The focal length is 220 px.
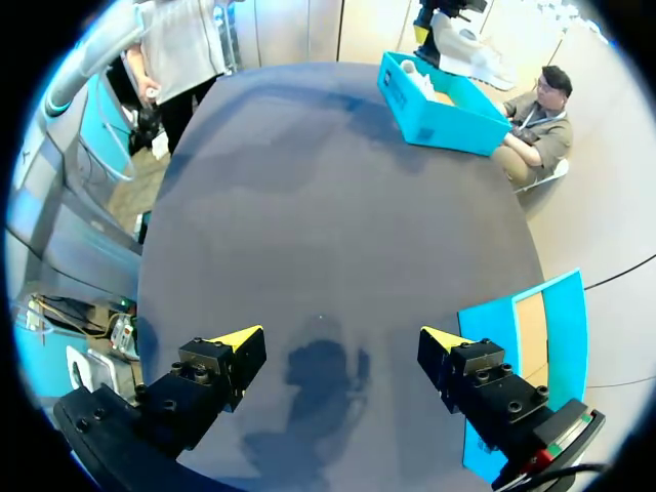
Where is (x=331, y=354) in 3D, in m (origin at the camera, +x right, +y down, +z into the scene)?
(-0.017, 0.159, 0.310)

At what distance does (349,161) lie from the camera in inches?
17.33

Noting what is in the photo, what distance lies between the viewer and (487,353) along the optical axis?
7.3 cm

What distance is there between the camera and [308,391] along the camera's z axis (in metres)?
0.28

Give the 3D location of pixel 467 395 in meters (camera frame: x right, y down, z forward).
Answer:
(0.050, 0.057, 0.062)

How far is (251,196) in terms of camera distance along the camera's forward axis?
0.39 m

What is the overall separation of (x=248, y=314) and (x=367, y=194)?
31.0 cm

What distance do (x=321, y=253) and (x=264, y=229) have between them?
0.372 ft

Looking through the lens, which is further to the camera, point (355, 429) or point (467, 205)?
point (467, 205)

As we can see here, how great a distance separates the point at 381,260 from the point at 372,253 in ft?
0.07

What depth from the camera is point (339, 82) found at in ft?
1.89

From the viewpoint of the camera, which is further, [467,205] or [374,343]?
[467,205]

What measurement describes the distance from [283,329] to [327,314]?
0.07m

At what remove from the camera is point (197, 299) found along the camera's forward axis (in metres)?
0.32

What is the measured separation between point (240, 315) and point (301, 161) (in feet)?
1.08

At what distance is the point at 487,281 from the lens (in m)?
0.37

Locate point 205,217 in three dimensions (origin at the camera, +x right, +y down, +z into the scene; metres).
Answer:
(-0.277, -0.069, 0.370)

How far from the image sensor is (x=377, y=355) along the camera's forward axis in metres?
0.31

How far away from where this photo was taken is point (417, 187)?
0.43 m

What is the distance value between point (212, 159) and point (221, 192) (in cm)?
12.2

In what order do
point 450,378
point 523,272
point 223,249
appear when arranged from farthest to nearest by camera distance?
point 523,272, point 223,249, point 450,378

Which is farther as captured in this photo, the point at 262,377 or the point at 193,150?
the point at 193,150

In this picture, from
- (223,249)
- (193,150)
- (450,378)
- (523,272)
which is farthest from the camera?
(193,150)
